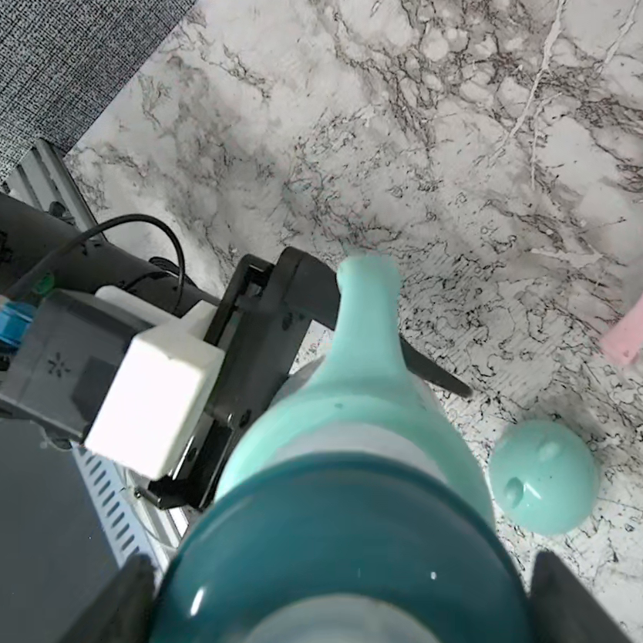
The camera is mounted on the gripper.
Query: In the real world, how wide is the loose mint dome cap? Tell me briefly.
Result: About 6.8 centimetres, judging by the image.
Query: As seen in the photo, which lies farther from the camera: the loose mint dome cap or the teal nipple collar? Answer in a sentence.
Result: The loose mint dome cap lies farther out.
